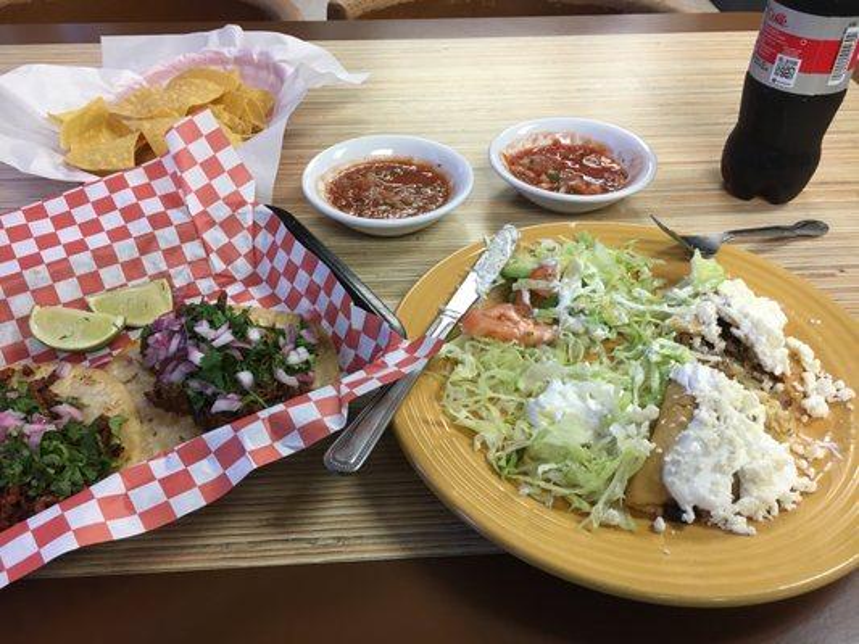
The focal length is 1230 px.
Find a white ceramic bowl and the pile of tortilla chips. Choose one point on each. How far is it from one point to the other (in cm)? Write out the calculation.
White ceramic bowl: at (382, 152), depth ≈ 92.2 cm
Pile of tortilla chips: at (155, 116), depth ≈ 91.6 cm
Difference across the image ≈ 17.1 cm
Depth difference = 92.2 - 91.6 = 0.6 cm
Total distance = sqrt(difference across the image^2 + depth difference^2) = sqrt(17.1^2 + 0.6^2) = 17.1 cm
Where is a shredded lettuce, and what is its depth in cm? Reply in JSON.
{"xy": [580, 353], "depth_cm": 74.5}
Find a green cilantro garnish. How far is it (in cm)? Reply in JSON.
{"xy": [236, 358], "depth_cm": 69.9}
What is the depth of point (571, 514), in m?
0.642
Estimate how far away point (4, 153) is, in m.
0.883
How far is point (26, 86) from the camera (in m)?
0.959
